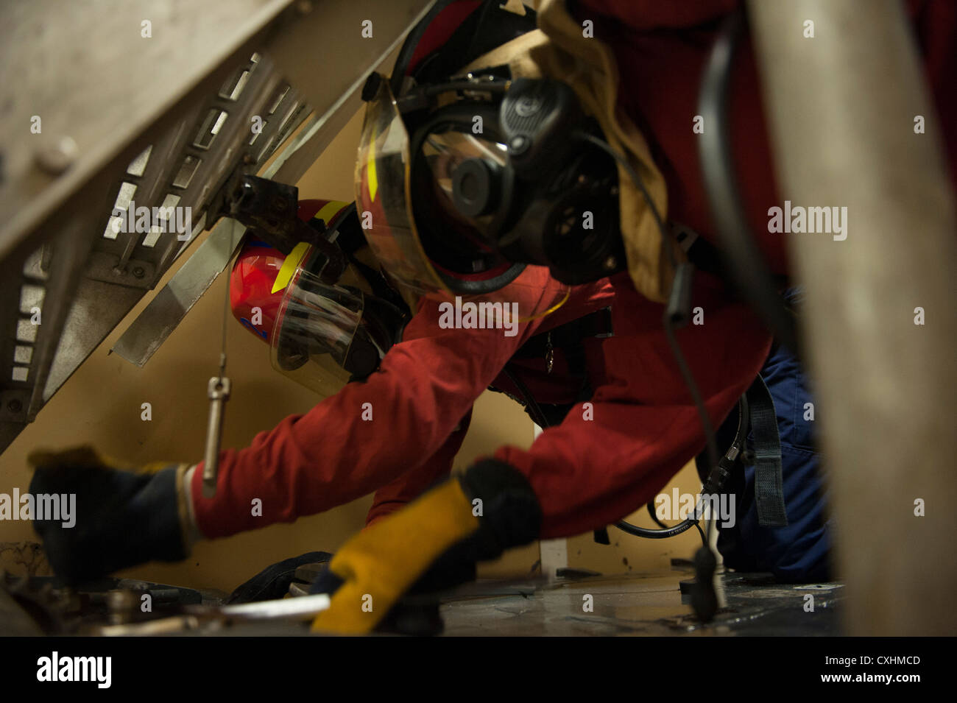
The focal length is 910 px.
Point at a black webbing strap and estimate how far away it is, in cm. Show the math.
Position in the image: (766, 456)
Edge pixels: (759, 376), (772, 525)
Span in pixels = sqrt((772 - 759)^2 + (525 - 376)^2) = 150 px
Real span: about 18.7 cm
Depth = focal length * real span / span in pixels = 910 * 18.7 / 150 = 113.4 cm
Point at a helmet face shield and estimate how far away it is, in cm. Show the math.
Position in the image: (389, 197)
Edge pixels: (380, 84), (407, 289)
Span in pixels = sqrt((407 - 380)^2 + (289 - 84)^2) = 207 px
Real span: about 20.4 cm
Depth = focal length * real span / span in pixels = 910 * 20.4 / 207 = 89.7 cm
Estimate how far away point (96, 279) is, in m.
1.051
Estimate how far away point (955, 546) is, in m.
0.461
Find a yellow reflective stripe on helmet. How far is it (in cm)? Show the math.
Position in the image: (372, 168)
Edge pixels: (372, 201), (373, 125)
Span in pixels = sqrt((373 - 372)^2 + (201 - 125)^2) = 76 px
Real span: about 7.5 cm
Depth = focal length * real span / span in pixels = 910 * 7.5 / 76 = 89.8 cm
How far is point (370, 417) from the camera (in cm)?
93.0
